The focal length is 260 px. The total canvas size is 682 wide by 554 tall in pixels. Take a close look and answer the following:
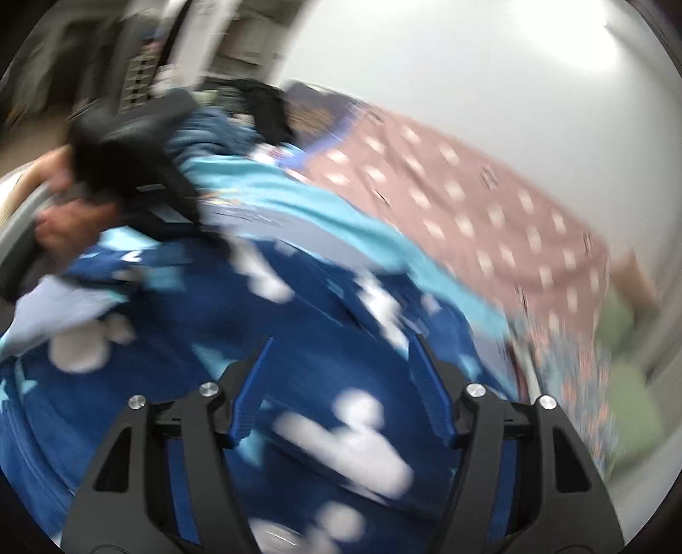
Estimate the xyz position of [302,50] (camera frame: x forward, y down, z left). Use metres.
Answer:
(1.254, -1.459, 0.253)

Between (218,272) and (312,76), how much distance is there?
1.588 meters

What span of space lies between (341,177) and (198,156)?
50.9 cm

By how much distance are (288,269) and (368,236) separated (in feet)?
1.282

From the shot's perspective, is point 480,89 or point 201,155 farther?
point 480,89

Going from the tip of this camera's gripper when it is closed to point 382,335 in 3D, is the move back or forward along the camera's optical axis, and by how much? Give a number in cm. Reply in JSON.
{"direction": "forward", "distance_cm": 13.5}

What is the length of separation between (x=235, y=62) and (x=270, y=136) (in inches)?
125.79

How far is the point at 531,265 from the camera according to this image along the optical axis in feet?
2.722

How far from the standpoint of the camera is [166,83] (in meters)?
1.851

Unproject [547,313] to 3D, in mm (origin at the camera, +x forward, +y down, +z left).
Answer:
(745, 154, -764)

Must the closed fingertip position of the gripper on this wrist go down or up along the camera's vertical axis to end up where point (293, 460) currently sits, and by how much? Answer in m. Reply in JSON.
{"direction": "down", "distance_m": 0.087}

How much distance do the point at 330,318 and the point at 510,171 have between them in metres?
1.146

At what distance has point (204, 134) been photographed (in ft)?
2.115

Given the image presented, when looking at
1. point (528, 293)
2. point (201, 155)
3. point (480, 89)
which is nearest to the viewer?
point (201, 155)

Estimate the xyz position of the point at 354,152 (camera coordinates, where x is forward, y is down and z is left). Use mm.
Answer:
(1045, -513, -58)

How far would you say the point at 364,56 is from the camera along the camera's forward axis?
1111 millimetres

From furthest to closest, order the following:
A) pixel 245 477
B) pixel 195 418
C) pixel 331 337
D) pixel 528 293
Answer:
pixel 528 293 > pixel 331 337 > pixel 245 477 > pixel 195 418

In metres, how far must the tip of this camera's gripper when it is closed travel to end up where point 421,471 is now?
0.125

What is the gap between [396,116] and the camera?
42.59 inches

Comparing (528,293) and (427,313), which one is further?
(528,293)

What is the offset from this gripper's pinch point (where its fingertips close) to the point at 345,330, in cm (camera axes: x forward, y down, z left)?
(11.9, 1.9, -0.3)

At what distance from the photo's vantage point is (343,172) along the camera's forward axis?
95.8cm

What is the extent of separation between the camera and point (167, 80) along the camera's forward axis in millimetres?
1838

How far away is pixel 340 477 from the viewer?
5.22 inches

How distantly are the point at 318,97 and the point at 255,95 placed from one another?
362 mm

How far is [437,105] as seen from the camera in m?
1.039

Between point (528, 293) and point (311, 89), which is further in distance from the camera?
point (311, 89)
